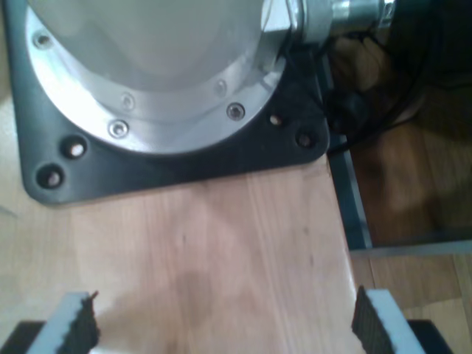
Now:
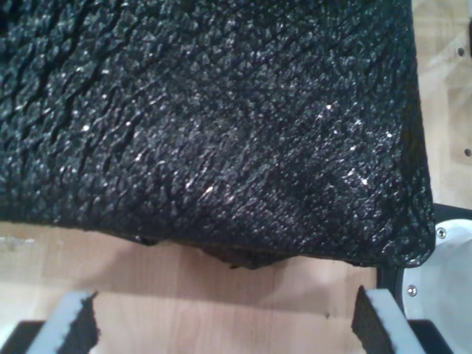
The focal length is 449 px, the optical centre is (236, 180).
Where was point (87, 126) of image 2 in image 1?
out of view
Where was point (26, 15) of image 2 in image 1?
out of view
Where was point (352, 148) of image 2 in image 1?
out of view
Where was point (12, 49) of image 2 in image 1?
out of view
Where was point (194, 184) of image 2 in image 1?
out of view
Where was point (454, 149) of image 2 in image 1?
out of view
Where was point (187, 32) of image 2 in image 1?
out of view
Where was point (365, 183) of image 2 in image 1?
out of view
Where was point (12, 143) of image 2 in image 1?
out of view
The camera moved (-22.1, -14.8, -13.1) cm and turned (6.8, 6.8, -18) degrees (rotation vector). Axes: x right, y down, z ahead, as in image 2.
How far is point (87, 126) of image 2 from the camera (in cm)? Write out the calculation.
Match in image 1: out of view, so can't triangulate
Depth ≈ 21.6 cm
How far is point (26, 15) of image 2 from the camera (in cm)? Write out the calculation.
Match in image 1: out of view, so can't triangulate
Depth ≈ 22.7 cm
